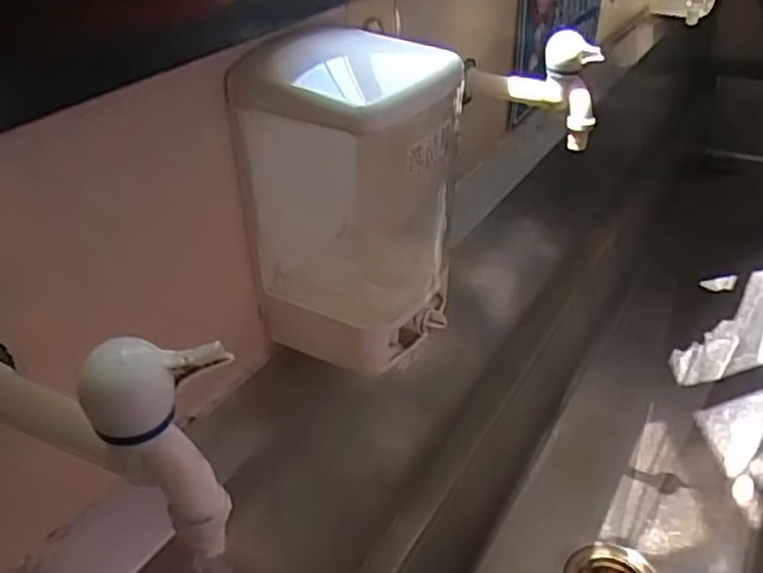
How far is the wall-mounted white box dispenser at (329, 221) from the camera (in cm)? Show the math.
Edges: (344, 28), (344, 368)
Real size ~ 21.7 cm
Apparent size = 368 - 28 = 340 px
Focal length ~ 710 px
Depth = focal length * real size / apparent size = 710 * 21.7 / 340 = 45.3 cm
